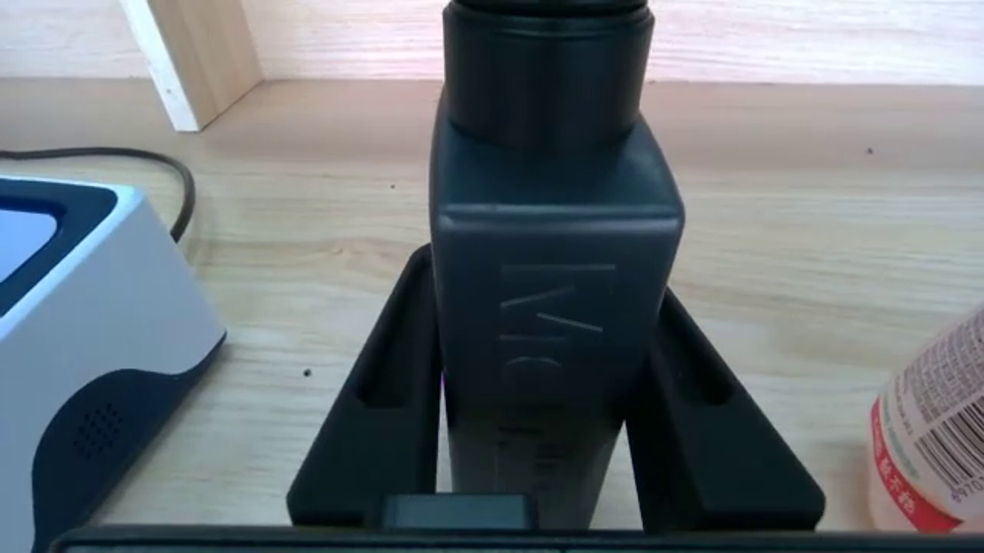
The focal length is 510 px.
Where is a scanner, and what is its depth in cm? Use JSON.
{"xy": [77, 337], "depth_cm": 12.9}
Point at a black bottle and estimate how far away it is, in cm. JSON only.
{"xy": [551, 261], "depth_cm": 6.9}
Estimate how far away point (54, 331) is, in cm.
12.3
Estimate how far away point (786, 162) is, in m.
0.279
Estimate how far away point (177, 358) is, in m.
0.162
